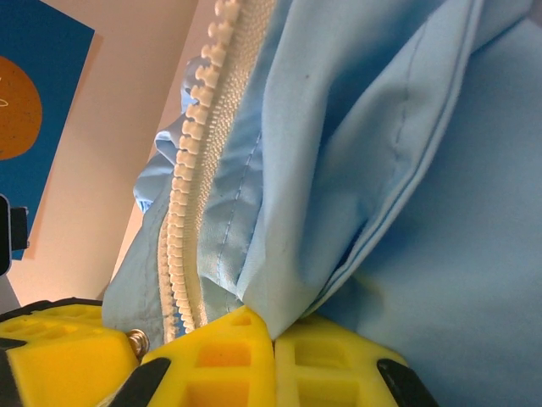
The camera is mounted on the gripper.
The spot at [444, 322] from the spot at [26, 320], distance?
Options: 4.4 cm | 2.3 cm | 16.5 cm | 8.5 cm
16.5 cm
If I'm looking through this camera, how far away is the spot at [374, 137]?
Options: 3.7 cm | 7.3 cm | 5.2 cm
7.3 cm
How far does the camera sit from the spot at [417, 82]?
Options: 4.3 cm | 6.7 cm
6.7 cm
Find the distance between the spot at [26, 320] and the camera.
Options: 14.5 cm | 9.6 cm
14.5 cm
Where along the depth axis is the spot at [288, 114], counting from the camera?
Options: 4.4 cm | 2.7 cm | 7.2 cm
7.2 cm
Need depth of the spot at [394, 113] from the camera.
Options: 7.0 cm | 3.9 cm
7.0 cm
